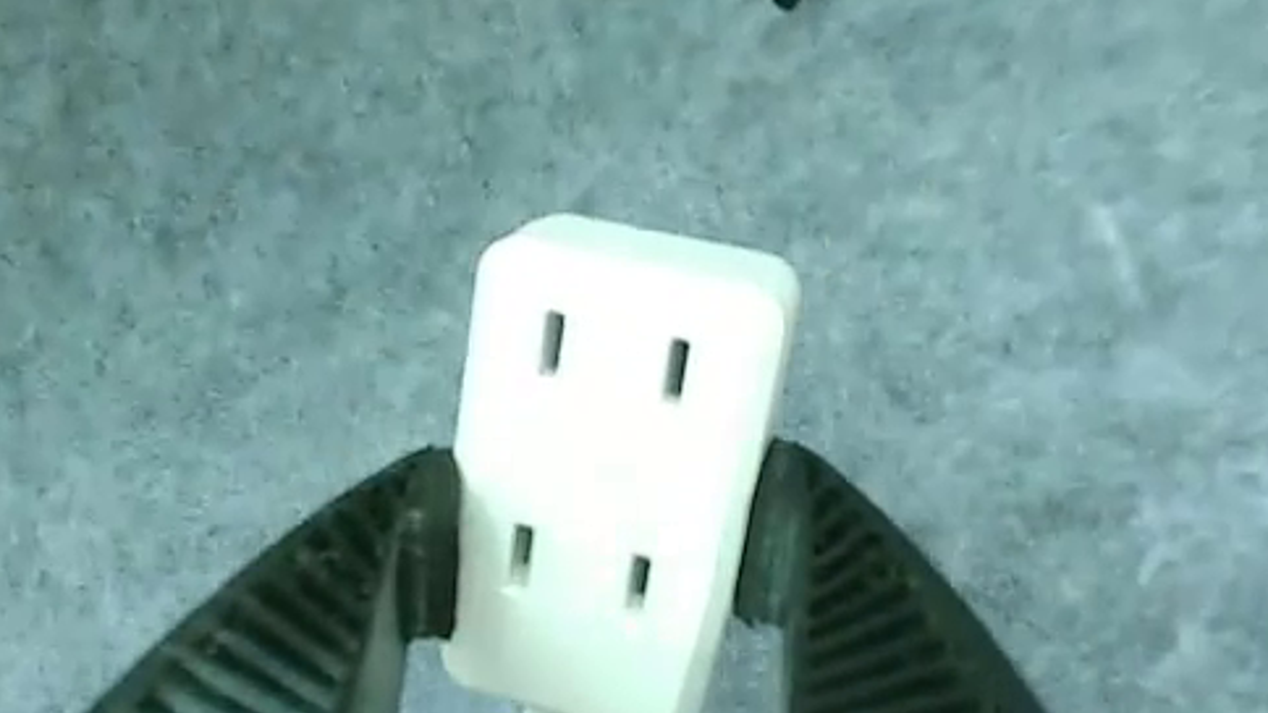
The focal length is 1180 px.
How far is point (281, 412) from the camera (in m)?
0.207
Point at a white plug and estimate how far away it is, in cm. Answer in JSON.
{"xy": [624, 357], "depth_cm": 11.9}
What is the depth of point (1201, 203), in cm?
15.7
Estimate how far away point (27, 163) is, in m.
0.218
